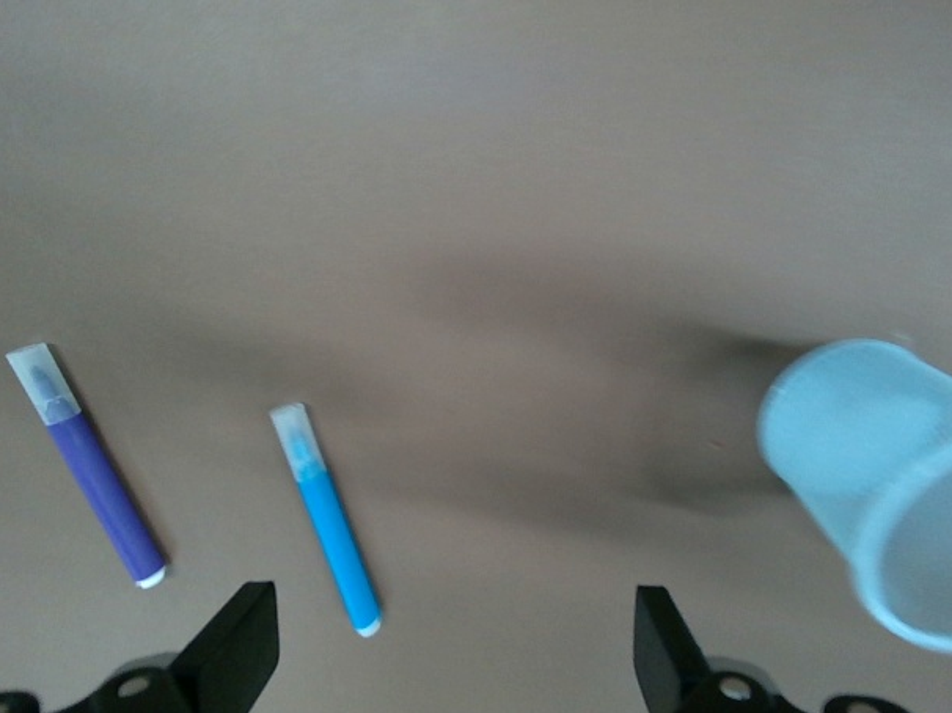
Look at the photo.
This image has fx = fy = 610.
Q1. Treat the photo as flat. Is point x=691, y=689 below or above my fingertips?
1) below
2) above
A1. 1) below

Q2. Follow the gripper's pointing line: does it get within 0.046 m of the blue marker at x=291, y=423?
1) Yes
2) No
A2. 2) No

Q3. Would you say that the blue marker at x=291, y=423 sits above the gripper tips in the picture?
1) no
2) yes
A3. 2) yes

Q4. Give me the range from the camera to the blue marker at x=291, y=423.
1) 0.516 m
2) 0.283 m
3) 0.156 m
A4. 2) 0.283 m

